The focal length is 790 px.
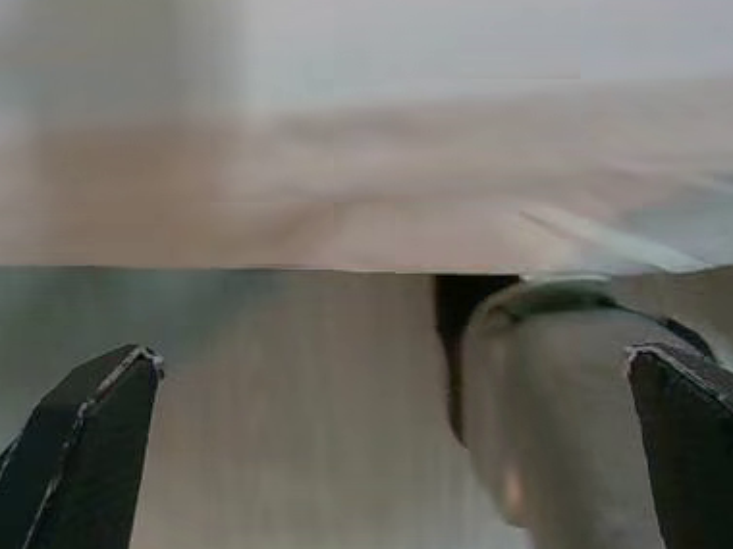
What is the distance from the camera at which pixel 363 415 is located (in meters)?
0.64

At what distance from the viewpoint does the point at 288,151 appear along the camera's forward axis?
0.22m

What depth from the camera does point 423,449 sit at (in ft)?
2.12

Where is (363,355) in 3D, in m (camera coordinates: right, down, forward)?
(-0.003, 0.065, 0.631)

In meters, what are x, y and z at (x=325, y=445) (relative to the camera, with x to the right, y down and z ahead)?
(-0.035, 0.143, 0.649)

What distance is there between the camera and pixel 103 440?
0.08 metres

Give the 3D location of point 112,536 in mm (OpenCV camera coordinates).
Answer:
(-29, 30, 88)

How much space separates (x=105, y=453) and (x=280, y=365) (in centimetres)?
56.2

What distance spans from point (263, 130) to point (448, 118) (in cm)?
5.0

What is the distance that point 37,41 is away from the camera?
0.20 m

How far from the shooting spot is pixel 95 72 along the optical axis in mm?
208

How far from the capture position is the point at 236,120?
214mm

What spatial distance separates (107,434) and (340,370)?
1.806 ft

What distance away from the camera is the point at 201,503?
2.153ft

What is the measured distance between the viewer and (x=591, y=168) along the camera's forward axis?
0.20 metres

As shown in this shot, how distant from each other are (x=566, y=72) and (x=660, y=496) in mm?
114

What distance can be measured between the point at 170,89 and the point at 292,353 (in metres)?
0.45
